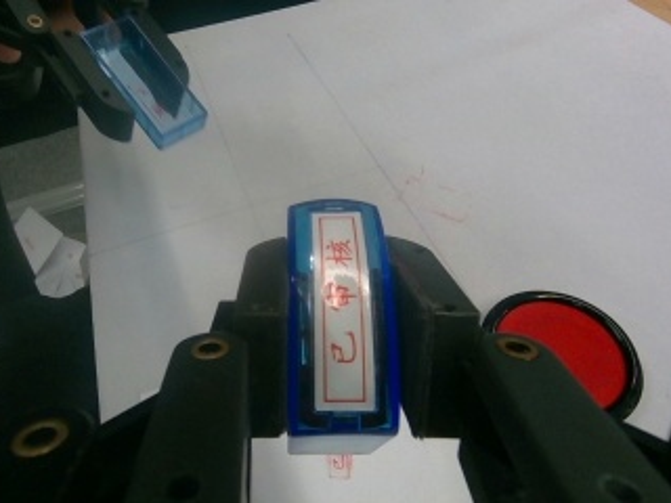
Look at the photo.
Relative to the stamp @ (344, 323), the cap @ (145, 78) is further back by 8.8 cm.
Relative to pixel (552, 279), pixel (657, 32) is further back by 14.3 cm.
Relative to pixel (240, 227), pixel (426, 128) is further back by 5.3 cm.
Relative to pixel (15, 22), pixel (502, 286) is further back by 10.2 cm.
